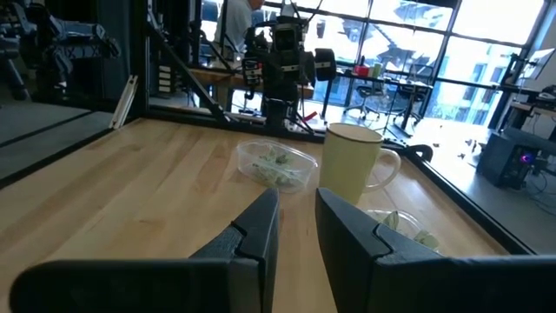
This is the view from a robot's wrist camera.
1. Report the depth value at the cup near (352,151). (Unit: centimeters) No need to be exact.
approx. 43 centimeters
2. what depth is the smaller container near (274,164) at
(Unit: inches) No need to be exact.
approx. 20 inches
